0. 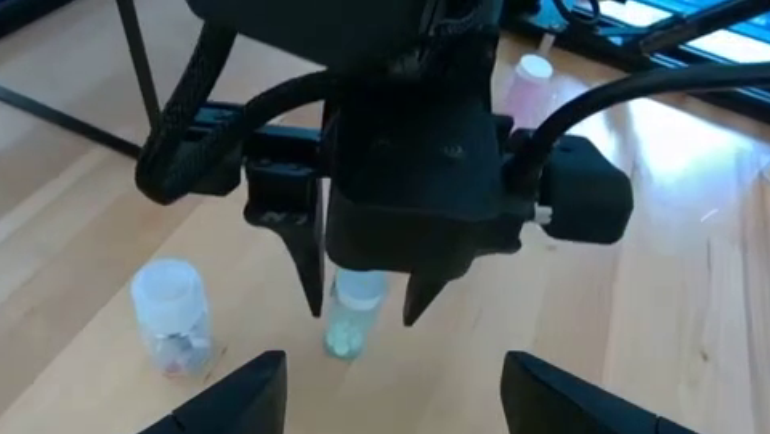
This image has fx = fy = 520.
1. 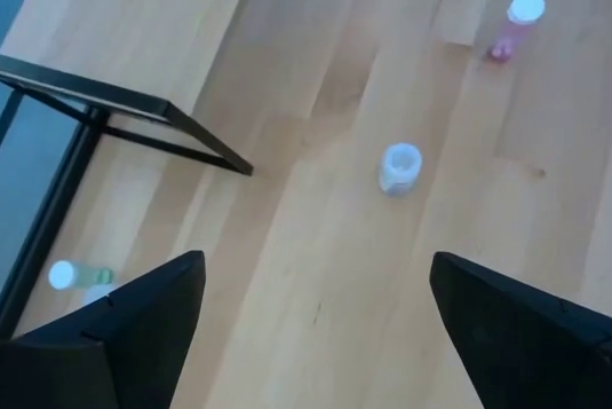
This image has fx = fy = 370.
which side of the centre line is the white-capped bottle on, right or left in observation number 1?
Right.
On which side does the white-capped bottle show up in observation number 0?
Left.
